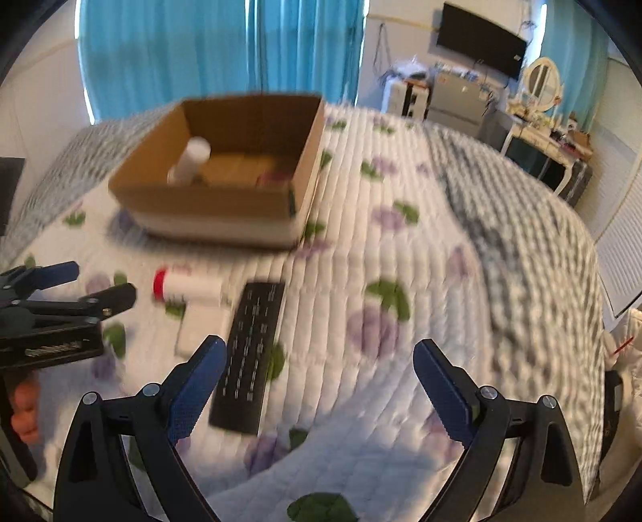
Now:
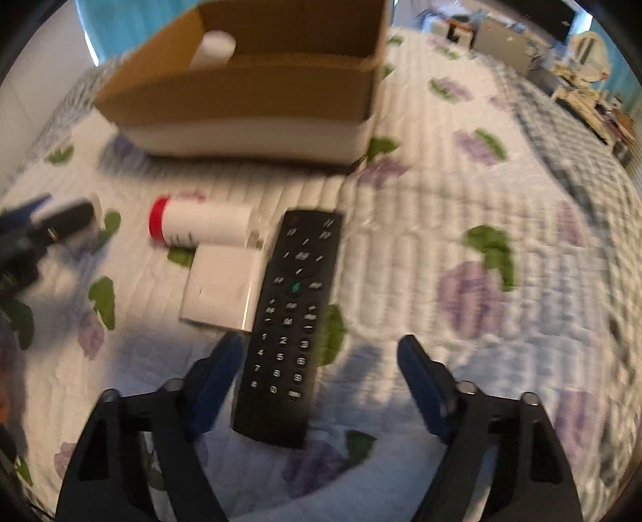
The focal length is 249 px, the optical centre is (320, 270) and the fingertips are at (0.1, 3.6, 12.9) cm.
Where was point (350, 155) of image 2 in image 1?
[289, 242]
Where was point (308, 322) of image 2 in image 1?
[258, 352]
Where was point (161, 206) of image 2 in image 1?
[161, 276]
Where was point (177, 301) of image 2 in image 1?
[173, 341]
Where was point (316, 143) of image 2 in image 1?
[264, 234]
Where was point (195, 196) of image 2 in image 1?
[185, 269]
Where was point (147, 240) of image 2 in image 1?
[149, 298]
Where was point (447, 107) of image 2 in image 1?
[372, 186]
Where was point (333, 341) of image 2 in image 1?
[276, 366]
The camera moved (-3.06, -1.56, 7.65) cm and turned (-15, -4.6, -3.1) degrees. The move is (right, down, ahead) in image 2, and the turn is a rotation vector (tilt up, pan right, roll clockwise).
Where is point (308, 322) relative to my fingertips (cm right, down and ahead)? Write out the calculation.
In image 1: (258, 352)
Lens distortion: too large to triangulate
Depth by eye ≈ 13.3 cm
Right of the camera = (x − centre x) × depth ÷ focal length = (308 − 320) × 13.3 ÷ 249 = -0.6 cm
Down from the camera = (y − centre y) × depth ÷ focal length = (322 − 270) × 13.3 ÷ 249 = 2.8 cm
From the fingertips = (right, down, depth) − fingertips = (-0.6, 2.8, 13.3) − (0.1, 3.6, 12.9) = (-0.7, -0.8, 0.4) cm
Between the fingers? maybe
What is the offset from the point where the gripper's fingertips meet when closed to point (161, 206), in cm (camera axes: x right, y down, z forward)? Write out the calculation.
In image 1: (161, 276)
Lens distortion: too large to triangulate
Depth by eye ≈ 14.1 cm
Right of the camera ≈ -11.0 cm
Down from the camera ≈ -4.4 cm
From the fingertips = (right, down, depth) − fingertips = (-11.0, -4.4, 14.1) − (0.1, 3.6, 12.9) = (-11.1, -8.0, 1.2) cm
Between the fingers? no
